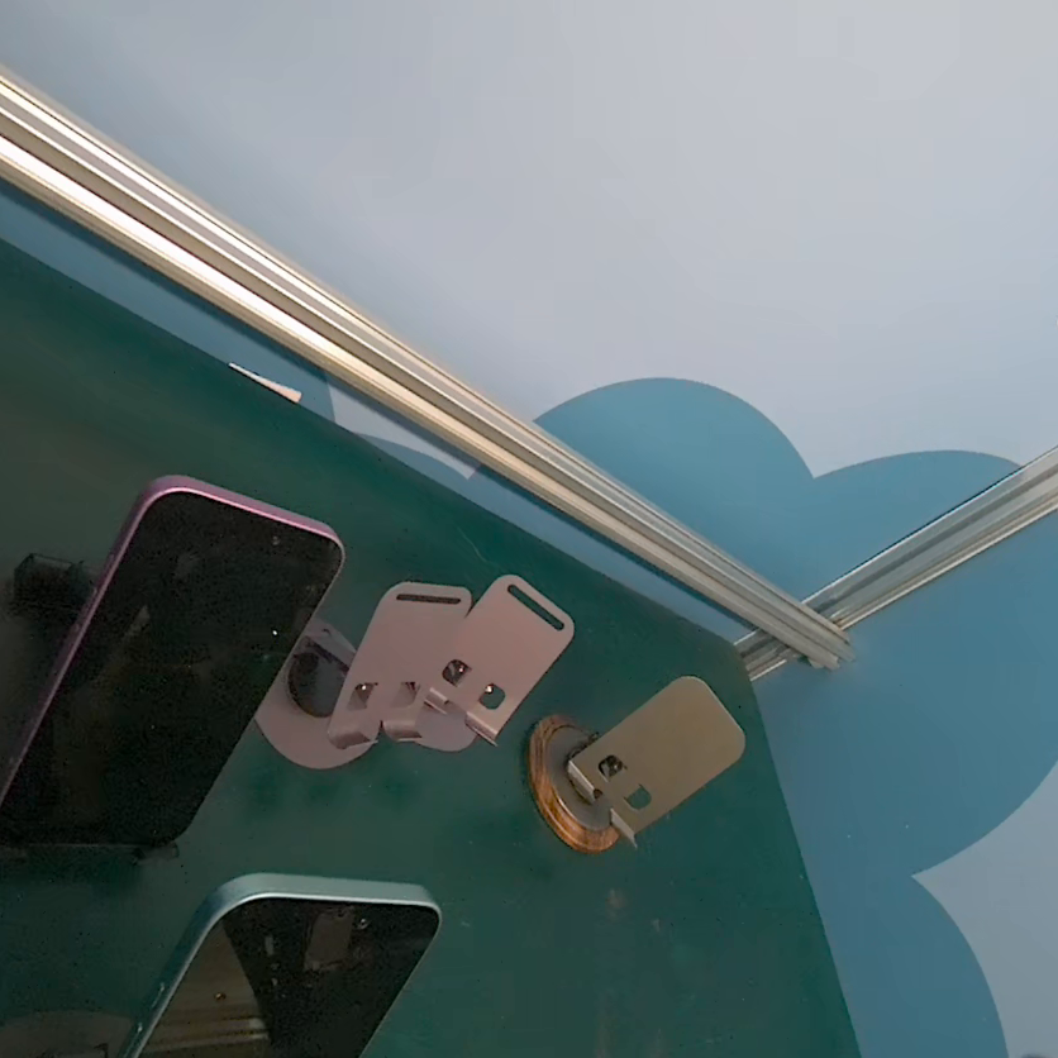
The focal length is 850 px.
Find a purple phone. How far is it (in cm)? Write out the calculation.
Position in the image: (219, 572)
Endpoints: (66, 634), (245, 729)
Span in pixels = sqrt((245 - 66)^2 + (729 - 634)^2) = 203 px
Real span: about 7.0 cm
Distance = focal length * real span / span in pixels = 850 * 7.0 / 203 = 29.3 cm
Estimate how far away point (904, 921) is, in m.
0.752
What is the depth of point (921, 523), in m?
0.796
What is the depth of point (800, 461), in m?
0.697
